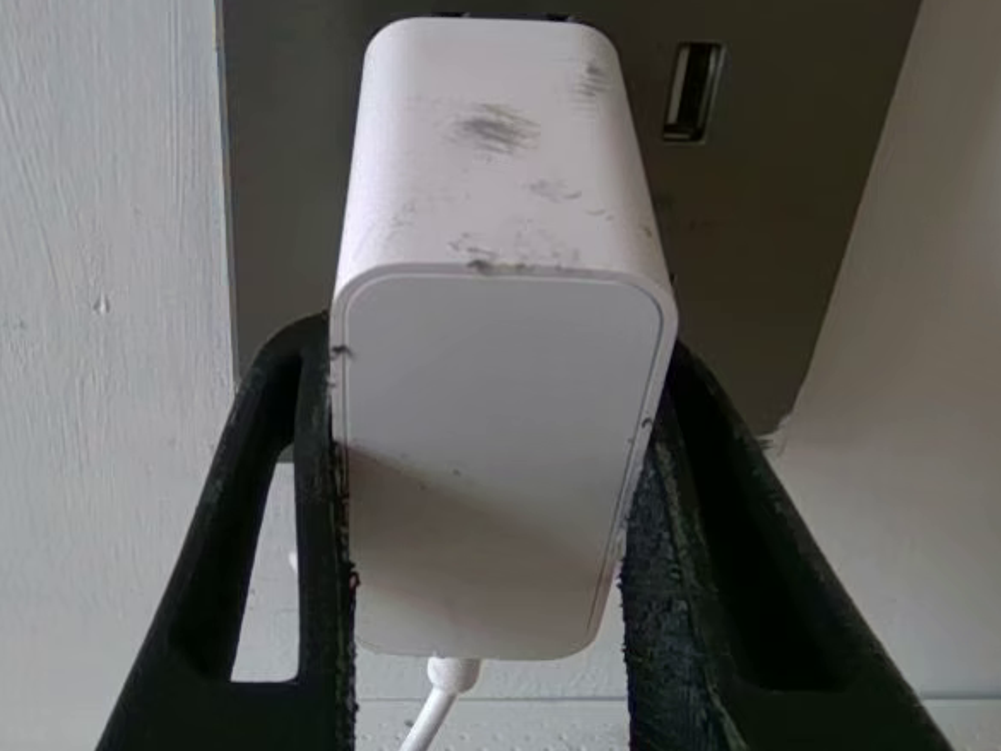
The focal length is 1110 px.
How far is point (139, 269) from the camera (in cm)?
16.8
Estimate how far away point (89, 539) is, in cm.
20.1
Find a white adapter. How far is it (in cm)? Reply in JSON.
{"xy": [502, 298], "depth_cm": 10.0}
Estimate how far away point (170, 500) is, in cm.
19.5
